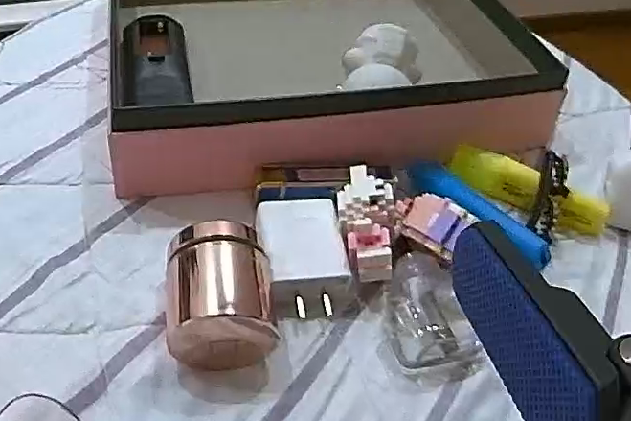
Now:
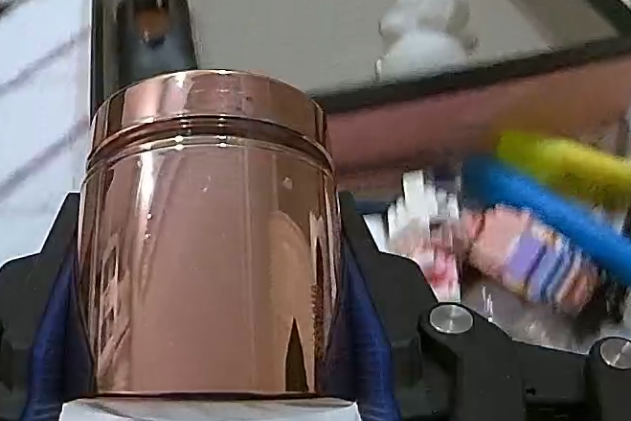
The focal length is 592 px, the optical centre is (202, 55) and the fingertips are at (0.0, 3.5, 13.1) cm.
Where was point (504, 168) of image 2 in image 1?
[433, 166]
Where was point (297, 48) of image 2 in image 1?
[273, 69]
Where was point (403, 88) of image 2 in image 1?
[357, 99]
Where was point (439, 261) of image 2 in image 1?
[375, 228]
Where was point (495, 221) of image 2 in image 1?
[421, 203]
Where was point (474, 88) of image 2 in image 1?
[415, 107]
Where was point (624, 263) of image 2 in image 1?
[525, 244]
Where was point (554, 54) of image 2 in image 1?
[484, 83]
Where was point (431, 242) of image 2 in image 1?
[369, 214]
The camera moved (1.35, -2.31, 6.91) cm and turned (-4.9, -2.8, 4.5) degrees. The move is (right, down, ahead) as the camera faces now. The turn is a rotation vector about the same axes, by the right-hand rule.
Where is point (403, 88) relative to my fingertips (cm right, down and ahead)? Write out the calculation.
In image 1: (357, 99)
Lens distortion: small
Without the rotation = (357, 99) rotated by (4.9, 2.8, -4.5) degrees = (389, 35)
Parallax in y = 35 - 88 = -53 px
Pixels from centre = 35 - 55 = -20 px
Depth = (focal length * move down - pixels from centre * move ahead) / parallax = (592 * (-2.31) - (-20) * 6.91) / (-53) = (-1367.52 - (-138.2)) / (-53) = -1229.32 / (-53) = 23.2 cm
Right of the camera: about 8.2 cm
Down from the camera: about 1.3 cm
From the fingertips = (right, down, depth) - fingertips = (8.2, 1.3, 23.2) - (0.0, 3.5, 13.1) = (8.2, -2.2, 10.1) cm
Would the fingertips close on that exact spot? no
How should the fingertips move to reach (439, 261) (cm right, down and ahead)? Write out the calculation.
In image 1: (375, 228)
Lens distortion: too large to triangulate
Depth by eye: about 19.3 cm
Right of the camera: about 8.6 cm
Down from the camera: about 7.4 cm
From the fingertips = (right, down, depth) - fingertips = (8.6, 7.4, 19.3) - (0.0, 3.5, 13.1) = (8.6, 3.9, 6.2) cm
Would the fingertips close on that exact spot? no
